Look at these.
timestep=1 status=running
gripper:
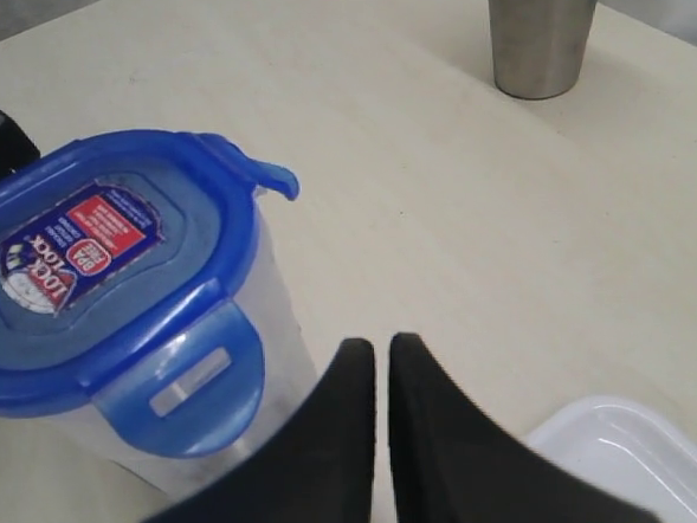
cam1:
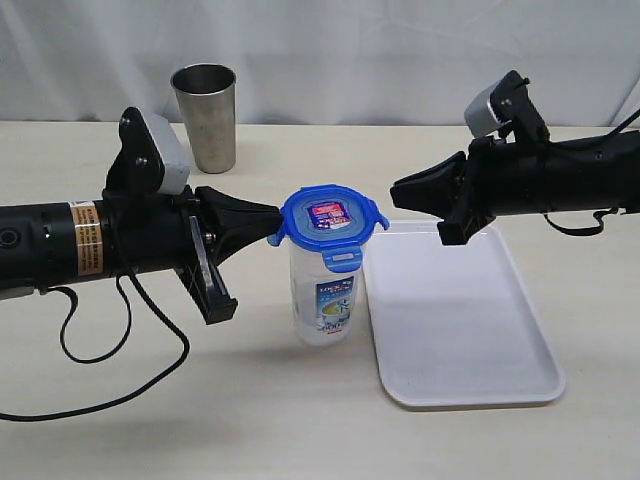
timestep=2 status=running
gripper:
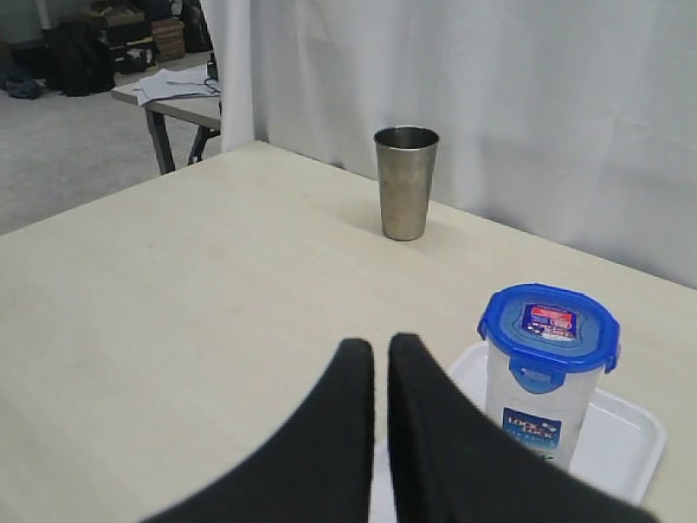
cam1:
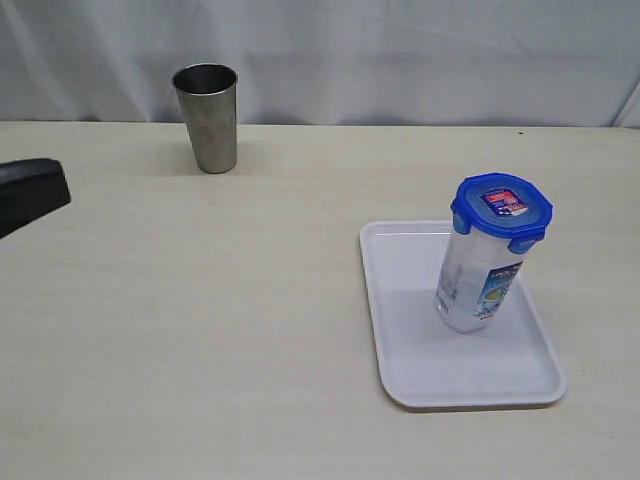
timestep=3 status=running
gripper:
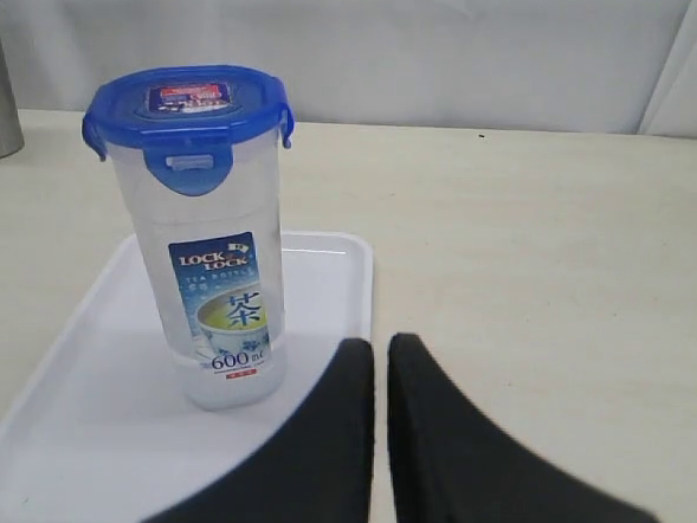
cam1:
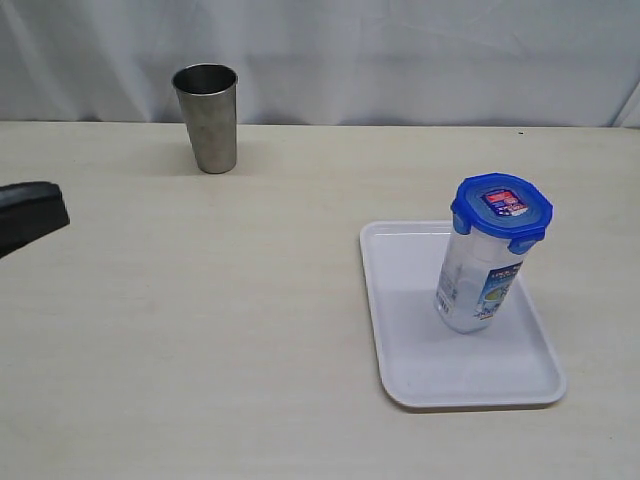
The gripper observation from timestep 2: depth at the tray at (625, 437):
53.3 centimetres.
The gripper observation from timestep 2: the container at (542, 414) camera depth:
38.9 centimetres.
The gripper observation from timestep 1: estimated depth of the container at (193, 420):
12.3 centimetres.
